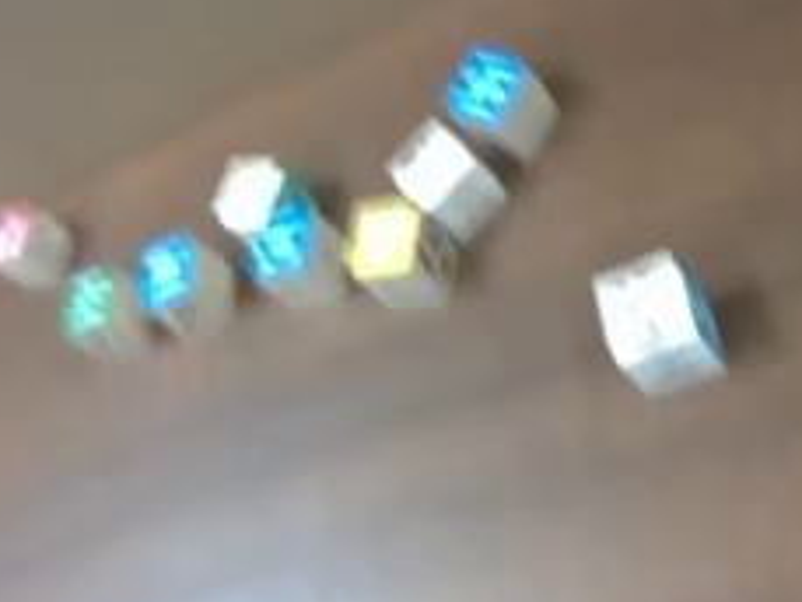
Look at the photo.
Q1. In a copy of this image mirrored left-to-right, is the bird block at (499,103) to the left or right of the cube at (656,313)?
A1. right

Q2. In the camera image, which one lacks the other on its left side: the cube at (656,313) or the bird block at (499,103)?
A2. the bird block

